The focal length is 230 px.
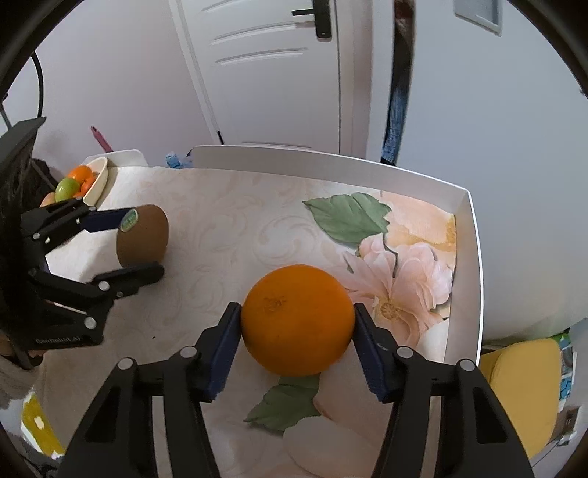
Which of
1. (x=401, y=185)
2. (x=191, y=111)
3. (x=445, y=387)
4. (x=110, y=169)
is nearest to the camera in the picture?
(x=445, y=387)

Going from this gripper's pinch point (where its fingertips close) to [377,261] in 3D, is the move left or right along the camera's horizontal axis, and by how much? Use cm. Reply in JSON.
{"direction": "right", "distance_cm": 5.7}

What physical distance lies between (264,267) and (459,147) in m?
0.229

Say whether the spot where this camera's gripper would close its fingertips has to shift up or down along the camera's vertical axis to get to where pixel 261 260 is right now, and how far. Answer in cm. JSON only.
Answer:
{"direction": "up", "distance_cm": 2.9}

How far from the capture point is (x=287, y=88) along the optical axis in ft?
2.823

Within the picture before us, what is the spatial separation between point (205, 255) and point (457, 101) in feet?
0.876

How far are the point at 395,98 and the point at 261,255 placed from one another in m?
0.195

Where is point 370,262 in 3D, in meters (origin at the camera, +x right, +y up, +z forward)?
(0.053, -0.008, 0.150)

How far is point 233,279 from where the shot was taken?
6.10 inches

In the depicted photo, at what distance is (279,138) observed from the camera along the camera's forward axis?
1146 millimetres

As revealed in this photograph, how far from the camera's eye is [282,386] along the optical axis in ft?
0.372

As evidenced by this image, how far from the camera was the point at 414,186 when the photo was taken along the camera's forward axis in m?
0.153

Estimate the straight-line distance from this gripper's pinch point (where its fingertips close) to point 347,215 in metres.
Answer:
0.085

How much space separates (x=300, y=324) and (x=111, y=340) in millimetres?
171

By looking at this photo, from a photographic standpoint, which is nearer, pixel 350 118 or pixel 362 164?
pixel 362 164

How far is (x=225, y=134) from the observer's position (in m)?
1.211

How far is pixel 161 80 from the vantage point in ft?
2.359

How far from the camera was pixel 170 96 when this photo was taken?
818 mm

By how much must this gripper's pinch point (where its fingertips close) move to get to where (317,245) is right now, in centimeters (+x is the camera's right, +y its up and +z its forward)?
(1.5, 4.0, 3.4)

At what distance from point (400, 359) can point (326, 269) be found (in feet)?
0.298

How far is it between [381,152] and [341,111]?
854mm

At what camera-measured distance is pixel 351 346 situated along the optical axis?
0.122 m

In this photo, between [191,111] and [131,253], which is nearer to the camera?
[131,253]

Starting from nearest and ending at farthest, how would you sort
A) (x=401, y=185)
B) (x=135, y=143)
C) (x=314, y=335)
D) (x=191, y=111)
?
(x=314, y=335) < (x=401, y=185) < (x=135, y=143) < (x=191, y=111)

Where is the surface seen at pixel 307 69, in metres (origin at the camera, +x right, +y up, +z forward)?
(0.053, 0.788, 0.748)

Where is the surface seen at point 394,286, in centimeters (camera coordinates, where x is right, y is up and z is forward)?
(6.5, -2.4, 13.7)

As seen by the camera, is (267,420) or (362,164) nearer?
(267,420)
